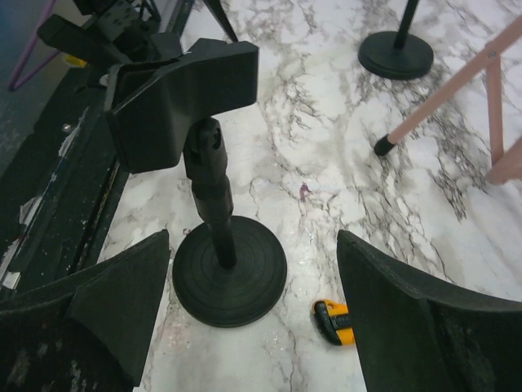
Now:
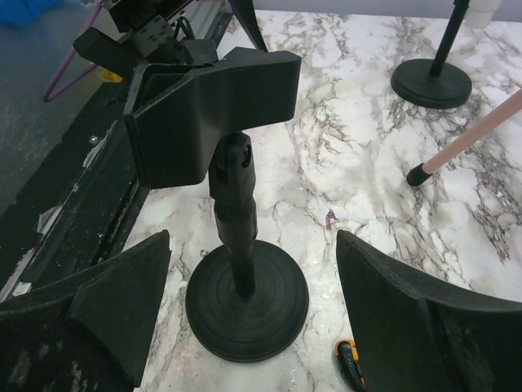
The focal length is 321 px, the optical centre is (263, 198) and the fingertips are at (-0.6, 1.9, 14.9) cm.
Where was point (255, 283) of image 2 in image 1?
[236, 256]
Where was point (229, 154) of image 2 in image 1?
[201, 138]
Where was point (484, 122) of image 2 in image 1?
[444, 89]
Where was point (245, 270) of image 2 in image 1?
[226, 244]
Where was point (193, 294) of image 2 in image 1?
[179, 270]
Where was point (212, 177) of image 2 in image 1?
[187, 160]
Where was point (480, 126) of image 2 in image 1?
[440, 94]
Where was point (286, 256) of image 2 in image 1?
[264, 229]
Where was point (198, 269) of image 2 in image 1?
[182, 246]
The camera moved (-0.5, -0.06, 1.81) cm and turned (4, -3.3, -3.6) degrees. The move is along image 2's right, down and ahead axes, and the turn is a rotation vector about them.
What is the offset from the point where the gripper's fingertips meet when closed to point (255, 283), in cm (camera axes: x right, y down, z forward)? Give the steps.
Match in image 1: (236, 256)
Lens distortion: small
Corrected for the turn = (236, 256) rotated by (-4, 3.3, 3.6) degrees = (250, 278)
Parallax in x = 250 − 255 = -5 px, too small to triangulate
Depth by eye ≈ 28.1 cm
Right of the camera = (x − centre x) × depth ÷ focal length = (255 − 263) × 28.1 ÷ 321 = -0.7 cm
Down from the camera = (y − centre y) × depth ÷ focal length = (283 − 198) × 28.1 ÷ 321 = 7.4 cm
Offset = (right, down, depth) − fingertips = (-0.7, 7.4, 28.1) − (-0.6, 1.9, 14.9) = (-0.1, 5.5, 13.2) cm
Between the fingers? no
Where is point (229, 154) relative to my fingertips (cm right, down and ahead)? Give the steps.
Match in image 1: (201, 138)
Lens distortion: small
Corrected for the turn = (201, 138) rotated by (-4, 3.3, 3.6) degrees = (224, 158)
Parallax in x = 224 − 229 = -5 px, too small to triangulate
Depth by eye ≈ 14.0 cm
Right of the camera = (x − centre x) × depth ÷ focal length = (229 − 263) × 14.0 ÷ 321 = -1.5 cm
Down from the camera = (y − centre y) × depth ÷ focal length = (154 − 198) × 14.0 ÷ 321 = -1.9 cm
Offset = (right, down, depth) − fingertips = (-1.5, -1.9, 14.0) − (-0.6, 1.9, 14.9) = (-0.9, -3.8, -0.9) cm
Between the fingers? no
